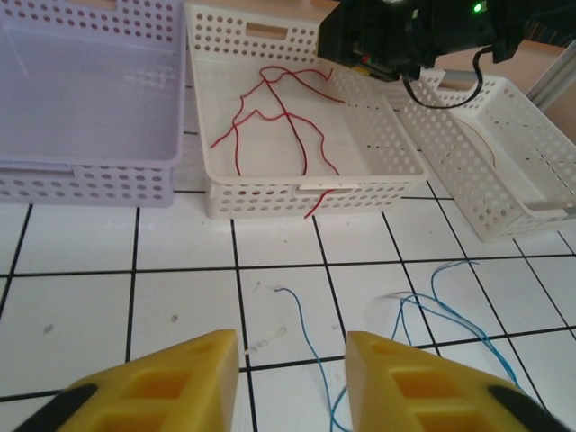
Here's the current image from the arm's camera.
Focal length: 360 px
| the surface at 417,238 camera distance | 17.9 in. |
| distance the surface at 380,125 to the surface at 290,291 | 10.4 in. |
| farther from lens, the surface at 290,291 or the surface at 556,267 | The surface at 556,267. |
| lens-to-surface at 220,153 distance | 17.7 in. |
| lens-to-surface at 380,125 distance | 19.1 in. |
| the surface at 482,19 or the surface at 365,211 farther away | The surface at 365,211. |
